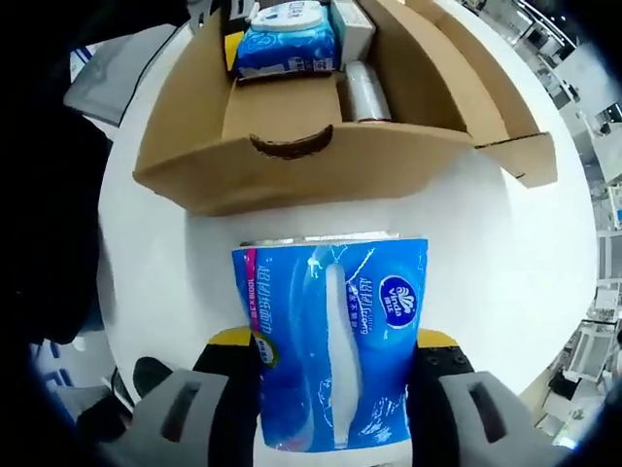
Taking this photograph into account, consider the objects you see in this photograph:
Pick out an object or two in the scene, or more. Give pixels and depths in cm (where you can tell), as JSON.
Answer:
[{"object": "table", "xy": [505, 253]}, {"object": "lid", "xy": [486, 97]}, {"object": "blue soft tissue pack", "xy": [330, 331], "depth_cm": 7.9}]

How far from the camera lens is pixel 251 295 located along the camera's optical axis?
0.267ft

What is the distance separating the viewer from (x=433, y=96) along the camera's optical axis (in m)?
0.080

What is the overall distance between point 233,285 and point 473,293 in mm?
207

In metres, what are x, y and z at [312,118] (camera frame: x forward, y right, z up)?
(0.156, -0.013, 0.105)

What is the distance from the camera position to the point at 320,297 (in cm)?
8.0

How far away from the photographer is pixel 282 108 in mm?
156

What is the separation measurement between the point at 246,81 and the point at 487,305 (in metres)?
0.333

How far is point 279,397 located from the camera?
75mm

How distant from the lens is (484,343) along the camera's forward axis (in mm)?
144

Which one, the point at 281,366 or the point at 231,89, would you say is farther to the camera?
the point at 231,89

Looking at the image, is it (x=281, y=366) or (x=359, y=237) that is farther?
(x=359, y=237)

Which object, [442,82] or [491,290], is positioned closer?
[442,82]

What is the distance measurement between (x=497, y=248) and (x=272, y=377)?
0.219 metres

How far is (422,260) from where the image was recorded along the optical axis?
8.0 centimetres

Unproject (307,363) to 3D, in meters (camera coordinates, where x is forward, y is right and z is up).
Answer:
(0.076, -0.008, -0.054)

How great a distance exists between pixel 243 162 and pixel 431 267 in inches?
5.92

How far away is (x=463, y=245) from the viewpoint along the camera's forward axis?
15.3 centimetres
